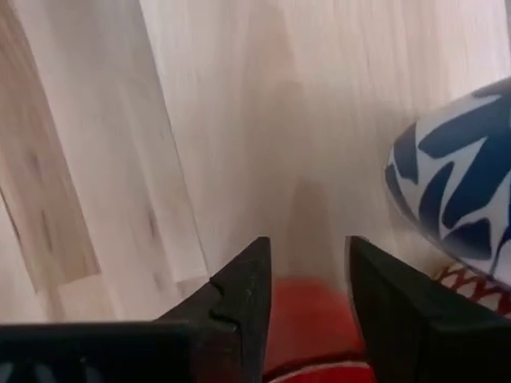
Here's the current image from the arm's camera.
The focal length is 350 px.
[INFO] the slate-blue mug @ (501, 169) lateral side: Right.
